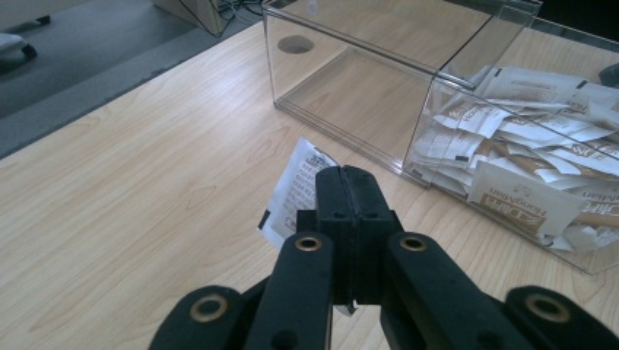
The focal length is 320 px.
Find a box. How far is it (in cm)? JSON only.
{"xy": [418, 76], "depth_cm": 21.4}
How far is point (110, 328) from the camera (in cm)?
20.8
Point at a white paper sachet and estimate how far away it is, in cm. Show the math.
Position in the image: (292, 197)
Endpoints: (272, 242), (318, 150)
Span in the image = sqrt((318 - 272)^2 + (242 - 150)^2) = 103 px
Actual span ≈ 4.6 cm
Distance from the camera = focal length * actual span / span in the image = 320 * 4.6 / 103 = 14.3 cm
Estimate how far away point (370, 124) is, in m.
0.275
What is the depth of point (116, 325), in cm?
21.0
